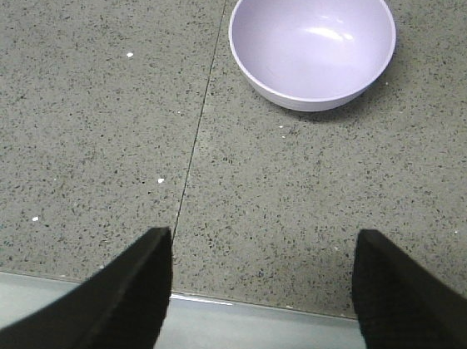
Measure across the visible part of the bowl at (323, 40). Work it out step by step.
Real size ≈ 12.9 cm
Edge pixels: (230, 40), (394, 40)
Size in pixels = 394 − 230 = 164 px
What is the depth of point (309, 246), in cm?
32.2
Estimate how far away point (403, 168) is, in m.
0.34
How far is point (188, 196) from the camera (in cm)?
33.8
